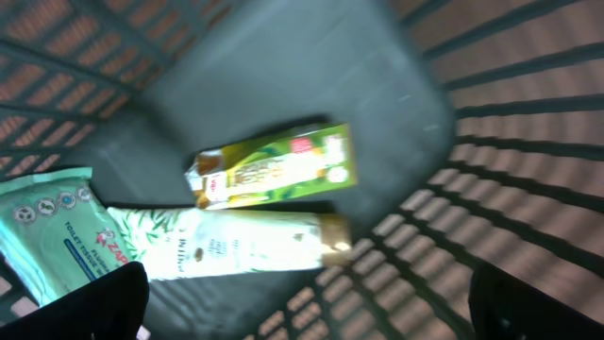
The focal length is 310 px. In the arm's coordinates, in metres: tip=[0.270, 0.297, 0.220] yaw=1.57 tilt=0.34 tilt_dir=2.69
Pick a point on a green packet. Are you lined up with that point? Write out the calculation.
Green packet: pixel (293, 164)
Where the gripper would land: (271, 183)
Offset right in the image ≈ 0.017 m
Offset up in the image ≈ 0.015 m
Image right, in the arm's axes = (cos(yaw), sin(yaw)) = (cos(1.57), sin(1.57)) = (0.001, 1.000)
Image up, in the arm's axes = (-sin(yaw), cos(yaw)) = (-1.000, 0.001)
Move = offset right × image right + offset up × image up = 0.017 × (0.001, 1.000) + 0.015 × (-1.000, 0.001) = (-0.015, 0.017) m
New position = tip + move = (0.270, 0.297) + (-0.015, 0.017) = (0.255, 0.314) m
Length of the move = √((-0.015)² + 0.017²) = 0.023 m
Lined up (within 0.02 m)? 0.023 ≥ 0.02, so no
